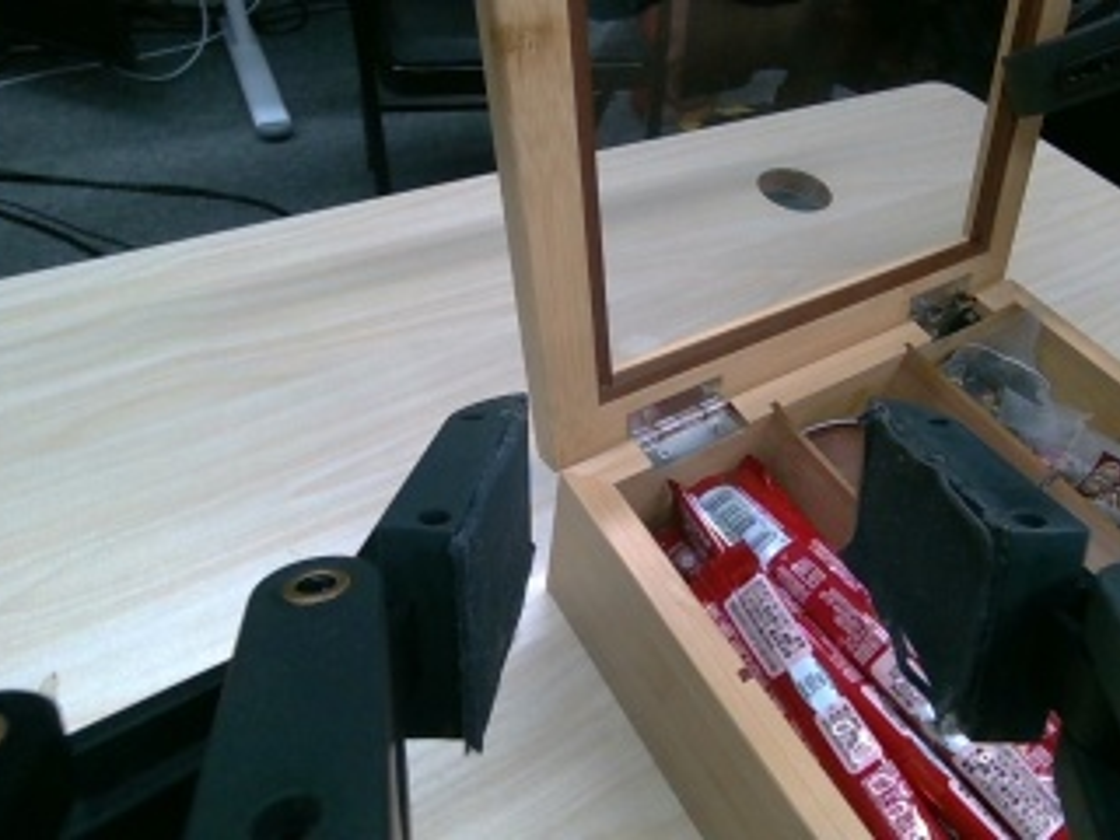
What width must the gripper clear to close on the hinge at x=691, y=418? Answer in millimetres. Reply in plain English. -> Something like 20 millimetres.
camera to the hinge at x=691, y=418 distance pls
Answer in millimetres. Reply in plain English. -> Approximately 253 millimetres.
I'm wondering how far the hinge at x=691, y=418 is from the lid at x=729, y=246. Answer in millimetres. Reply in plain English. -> 57 millimetres
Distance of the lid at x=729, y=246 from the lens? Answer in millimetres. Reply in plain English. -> Close to 247 millimetres.
